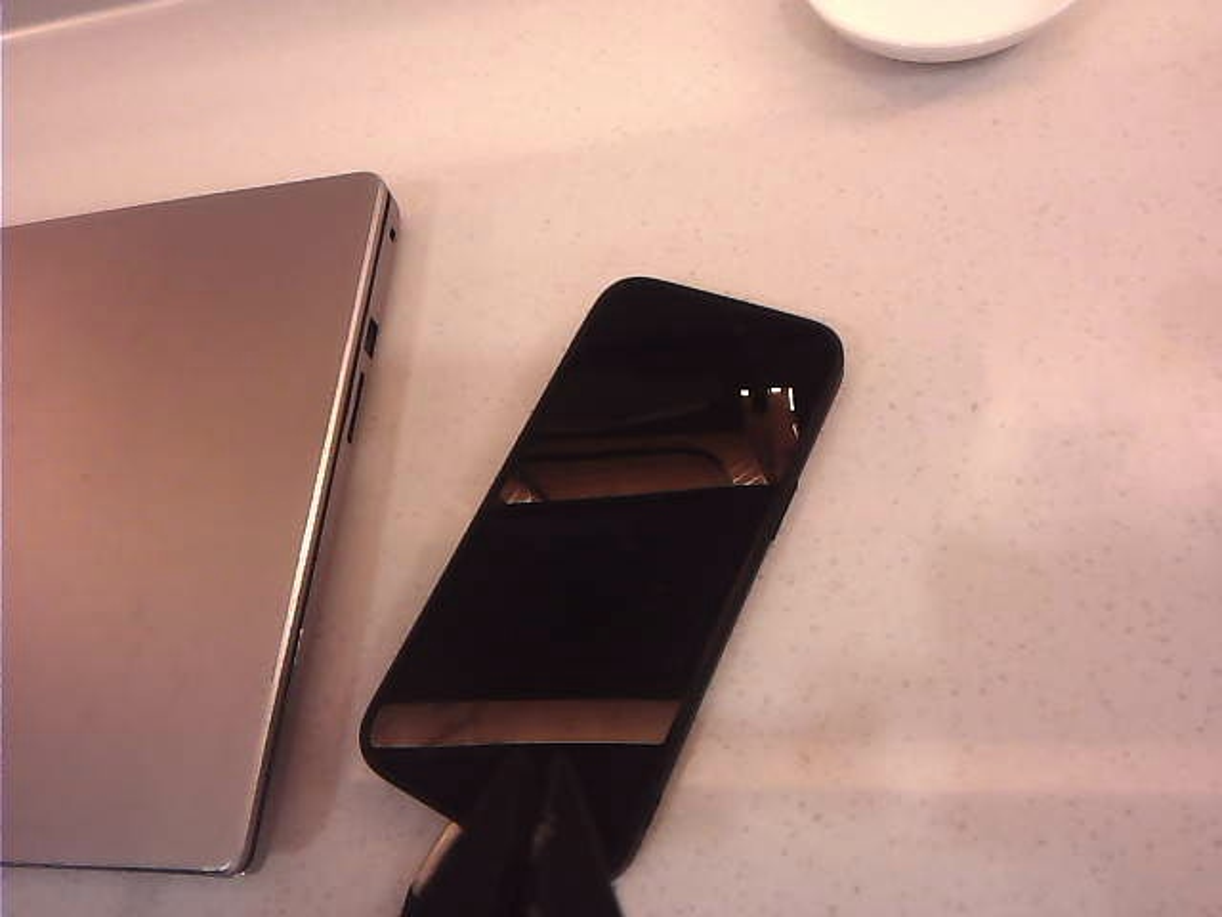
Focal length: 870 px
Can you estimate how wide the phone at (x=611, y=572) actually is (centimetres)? The phone at (x=611, y=572): about 8.0cm.
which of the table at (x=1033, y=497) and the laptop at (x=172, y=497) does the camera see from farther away Probably the laptop.
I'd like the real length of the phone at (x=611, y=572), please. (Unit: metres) Looks like 0.144m.
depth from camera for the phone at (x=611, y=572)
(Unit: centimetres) It's 23.5cm away.
